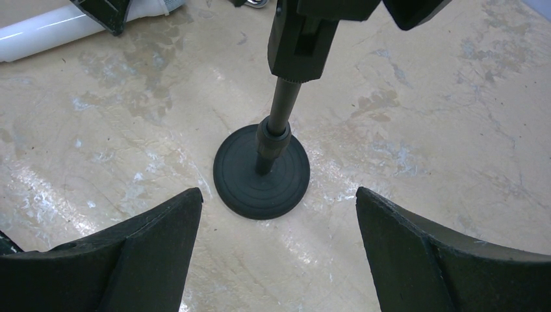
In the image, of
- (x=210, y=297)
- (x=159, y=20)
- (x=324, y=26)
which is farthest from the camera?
(x=159, y=20)

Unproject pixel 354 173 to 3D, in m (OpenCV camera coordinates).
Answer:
(0.089, 0.017, 0.342)

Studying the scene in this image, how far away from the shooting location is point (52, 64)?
0.326 m

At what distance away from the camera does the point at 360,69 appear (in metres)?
0.379

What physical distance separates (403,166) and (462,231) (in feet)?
0.347

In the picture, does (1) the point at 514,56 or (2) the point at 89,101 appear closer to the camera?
(2) the point at 89,101

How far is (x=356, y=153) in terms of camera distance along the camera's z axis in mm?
349

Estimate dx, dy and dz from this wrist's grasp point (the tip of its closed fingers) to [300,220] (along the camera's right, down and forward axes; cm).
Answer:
(2.4, 4.2, 17.2)

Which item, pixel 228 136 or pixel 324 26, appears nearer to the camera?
pixel 324 26

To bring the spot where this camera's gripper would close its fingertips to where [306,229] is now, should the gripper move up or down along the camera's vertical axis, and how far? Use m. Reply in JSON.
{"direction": "down", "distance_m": 0.052}

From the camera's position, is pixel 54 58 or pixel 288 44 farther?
pixel 54 58

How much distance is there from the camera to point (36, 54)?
326mm

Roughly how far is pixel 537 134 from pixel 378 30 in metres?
0.267

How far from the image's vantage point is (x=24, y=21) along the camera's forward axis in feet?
1.002

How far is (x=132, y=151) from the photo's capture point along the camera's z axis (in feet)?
1.032

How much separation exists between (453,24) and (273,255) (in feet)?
1.388

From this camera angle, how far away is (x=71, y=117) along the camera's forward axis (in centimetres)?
31.5

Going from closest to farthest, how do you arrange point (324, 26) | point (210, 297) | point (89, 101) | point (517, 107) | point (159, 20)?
point (324, 26), point (210, 297), point (89, 101), point (159, 20), point (517, 107)

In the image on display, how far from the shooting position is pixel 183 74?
344 mm

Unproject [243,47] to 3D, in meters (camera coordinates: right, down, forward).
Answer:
(-0.048, -0.146, 0.364)

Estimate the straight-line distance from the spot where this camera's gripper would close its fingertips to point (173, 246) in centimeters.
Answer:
5.6

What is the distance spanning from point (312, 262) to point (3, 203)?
32.7 centimetres

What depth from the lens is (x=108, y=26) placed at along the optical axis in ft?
1.026

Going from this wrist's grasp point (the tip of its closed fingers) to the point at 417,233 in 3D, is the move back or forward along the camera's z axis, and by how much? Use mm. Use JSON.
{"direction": "back", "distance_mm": 57}

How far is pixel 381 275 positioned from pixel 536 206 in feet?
1.269

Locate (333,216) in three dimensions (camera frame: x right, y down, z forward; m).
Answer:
(0.061, 0.066, 0.326)

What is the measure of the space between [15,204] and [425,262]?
1.236ft
